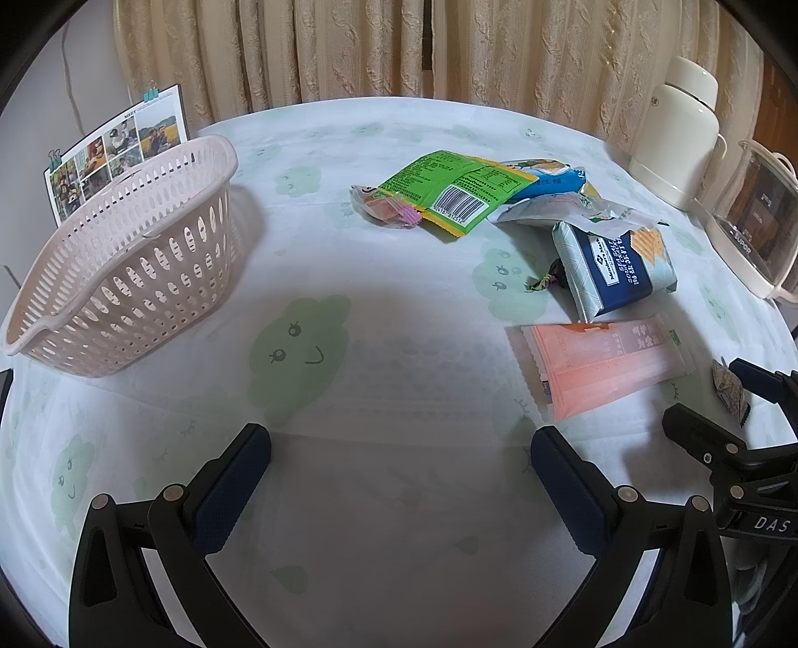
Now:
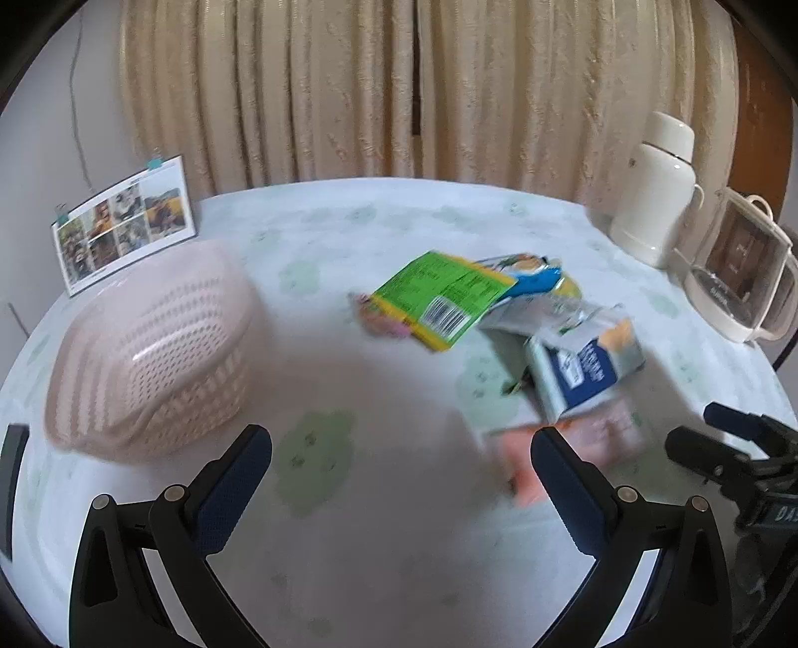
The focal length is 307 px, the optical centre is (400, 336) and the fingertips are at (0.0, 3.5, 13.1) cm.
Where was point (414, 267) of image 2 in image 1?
[424, 161]
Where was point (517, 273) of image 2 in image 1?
[539, 172]
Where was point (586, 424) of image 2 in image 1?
[625, 329]
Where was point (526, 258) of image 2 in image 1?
[548, 162]
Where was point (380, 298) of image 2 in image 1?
[387, 190]
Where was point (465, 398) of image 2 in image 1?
[484, 289]
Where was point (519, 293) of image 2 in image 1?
[541, 193]
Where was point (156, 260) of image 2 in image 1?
[143, 163]
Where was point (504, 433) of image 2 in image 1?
[533, 329]
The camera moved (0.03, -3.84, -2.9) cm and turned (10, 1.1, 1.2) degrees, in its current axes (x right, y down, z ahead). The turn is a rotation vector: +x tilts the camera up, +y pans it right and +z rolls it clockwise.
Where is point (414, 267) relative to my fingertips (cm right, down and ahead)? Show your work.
Match in image 1: (424, 161)
Lens distortion: too large to triangulate
Depth ≈ 26.0 cm
Right of the camera ≈ 1.2 cm
Down from the camera ≈ -6.0 cm
From the fingertips = (right, down, depth) − fingertips = (1.2, -6.0, 26.0) − (0.0, 3.5, 13.1) = (1.2, -9.5, 12.9) cm
Would the fingertips close on that exact spot? no
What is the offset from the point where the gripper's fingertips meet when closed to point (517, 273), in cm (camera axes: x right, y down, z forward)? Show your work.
Match in image 1: (539, 172)
Lens distortion: too large to triangulate
Depth ≈ 24.0 cm
Right of the camera ≈ 9.9 cm
Down from the camera ≈ -5.3 cm
From the fingertips = (right, down, depth) − fingertips = (9.9, -5.3, 24.0) − (0.0, 3.5, 13.1) = (9.9, -8.8, 10.9) cm
Would the fingertips close on that exact spot? no
